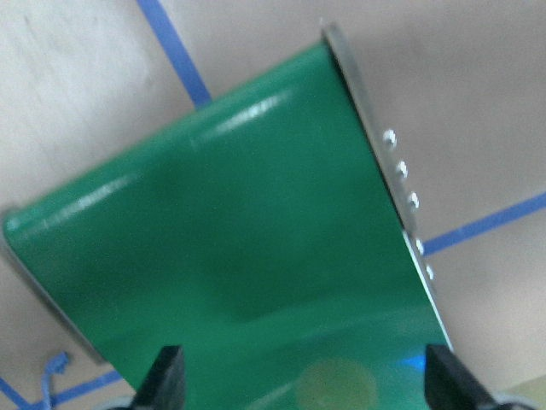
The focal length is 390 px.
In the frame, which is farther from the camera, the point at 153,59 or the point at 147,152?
the point at 153,59

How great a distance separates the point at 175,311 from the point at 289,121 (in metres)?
0.103

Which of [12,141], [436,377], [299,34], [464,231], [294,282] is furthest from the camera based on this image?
[464,231]

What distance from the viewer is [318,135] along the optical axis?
152 mm

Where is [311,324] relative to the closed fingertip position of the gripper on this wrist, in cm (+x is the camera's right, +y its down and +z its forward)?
(0.5, 0.0, 3.1)

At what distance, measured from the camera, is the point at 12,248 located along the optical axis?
0.167 m

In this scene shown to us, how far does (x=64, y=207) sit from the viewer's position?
0.163 m

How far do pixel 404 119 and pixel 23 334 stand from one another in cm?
29.5

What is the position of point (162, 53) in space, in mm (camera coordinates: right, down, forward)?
(-60, -79, 205)

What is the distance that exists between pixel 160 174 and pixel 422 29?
15.1 cm

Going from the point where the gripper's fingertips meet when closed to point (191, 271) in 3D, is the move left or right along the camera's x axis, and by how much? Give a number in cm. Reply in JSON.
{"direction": "left", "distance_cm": 5.0}

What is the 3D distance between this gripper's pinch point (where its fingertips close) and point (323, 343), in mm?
39

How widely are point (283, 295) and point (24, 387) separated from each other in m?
0.248

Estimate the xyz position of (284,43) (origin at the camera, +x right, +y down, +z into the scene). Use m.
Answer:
(0.004, -0.083, 0.203)

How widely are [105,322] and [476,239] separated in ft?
0.725

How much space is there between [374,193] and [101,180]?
0.111 m

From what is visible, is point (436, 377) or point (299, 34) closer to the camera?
point (436, 377)

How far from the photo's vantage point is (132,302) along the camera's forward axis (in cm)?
18.2

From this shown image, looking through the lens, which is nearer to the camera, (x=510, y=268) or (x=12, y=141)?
(x=12, y=141)

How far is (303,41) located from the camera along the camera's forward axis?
0.667 ft

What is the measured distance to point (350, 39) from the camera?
8.03 inches

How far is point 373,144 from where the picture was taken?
0.155m

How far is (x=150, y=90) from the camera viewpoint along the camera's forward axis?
0.213m

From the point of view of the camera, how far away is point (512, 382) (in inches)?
11.87

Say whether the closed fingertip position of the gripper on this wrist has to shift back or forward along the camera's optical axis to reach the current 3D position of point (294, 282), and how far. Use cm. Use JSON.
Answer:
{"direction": "forward", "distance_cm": 2.1}

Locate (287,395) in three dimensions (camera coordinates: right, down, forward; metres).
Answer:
(0.005, 0.102, 0.210)

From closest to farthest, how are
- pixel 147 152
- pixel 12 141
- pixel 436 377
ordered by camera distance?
pixel 436 377, pixel 147 152, pixel 12 141
